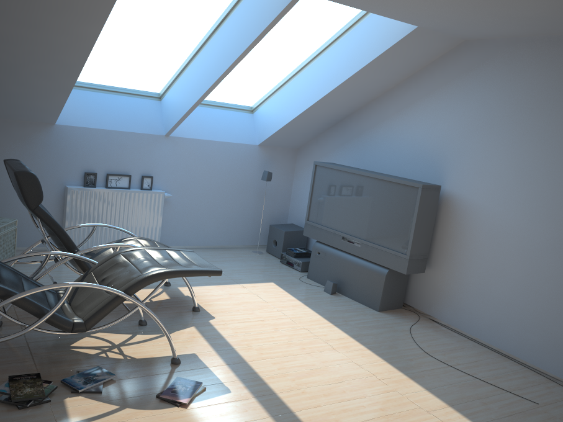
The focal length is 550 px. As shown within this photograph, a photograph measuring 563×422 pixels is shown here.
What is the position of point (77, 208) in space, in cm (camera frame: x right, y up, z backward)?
(-242, 3, -649)

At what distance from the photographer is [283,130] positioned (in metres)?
7.37

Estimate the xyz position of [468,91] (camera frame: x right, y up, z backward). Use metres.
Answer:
(1.90, 1.21, -5.64)

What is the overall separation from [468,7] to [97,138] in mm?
4353

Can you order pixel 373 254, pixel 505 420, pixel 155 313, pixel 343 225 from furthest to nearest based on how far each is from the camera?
1. pixel 343 225
2. pixel 373 254
3. pixel 155 313
4. pixel 505 420

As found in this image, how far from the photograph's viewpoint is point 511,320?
517cm

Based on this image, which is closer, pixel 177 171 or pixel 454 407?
pixel 454 407

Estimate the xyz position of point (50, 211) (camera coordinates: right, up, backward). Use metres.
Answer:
(-2.73, -0.01, -6.45)

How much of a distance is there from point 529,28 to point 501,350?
2.93 meters

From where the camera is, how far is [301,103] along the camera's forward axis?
6905mm

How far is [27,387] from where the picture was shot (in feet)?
11.1

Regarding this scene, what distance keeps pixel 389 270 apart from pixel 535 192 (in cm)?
167

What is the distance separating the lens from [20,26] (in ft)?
14.7

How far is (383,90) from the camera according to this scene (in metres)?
6.59

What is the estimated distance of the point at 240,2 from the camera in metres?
5.40

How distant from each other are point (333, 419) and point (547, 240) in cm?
262

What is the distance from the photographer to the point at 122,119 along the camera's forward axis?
22.2 ft

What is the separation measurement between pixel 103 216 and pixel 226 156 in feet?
6.07

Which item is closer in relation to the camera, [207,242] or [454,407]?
[454,407]

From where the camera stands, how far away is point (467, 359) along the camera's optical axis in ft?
16.4

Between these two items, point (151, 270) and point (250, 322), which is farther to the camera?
point (250, 322)

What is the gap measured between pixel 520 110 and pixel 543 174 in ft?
2.15

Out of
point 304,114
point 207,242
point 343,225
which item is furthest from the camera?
point 207,242
